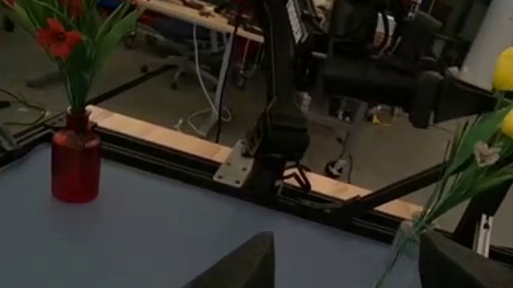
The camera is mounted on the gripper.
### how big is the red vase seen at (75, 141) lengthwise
My estimate is 12.4 cm.

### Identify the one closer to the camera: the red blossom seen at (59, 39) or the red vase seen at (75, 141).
That's the red blossom.

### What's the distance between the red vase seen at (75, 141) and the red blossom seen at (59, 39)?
Close to 19.9 cm.

